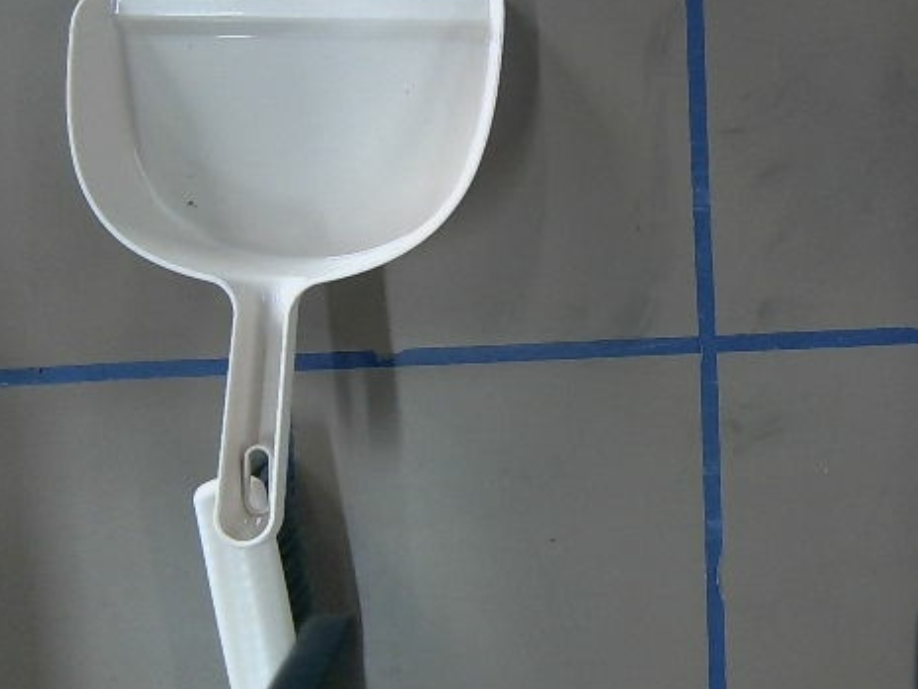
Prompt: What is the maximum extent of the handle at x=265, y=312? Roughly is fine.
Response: 125 mm

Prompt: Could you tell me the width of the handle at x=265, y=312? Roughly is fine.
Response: 32 mm

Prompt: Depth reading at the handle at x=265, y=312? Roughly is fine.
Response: 456 mm

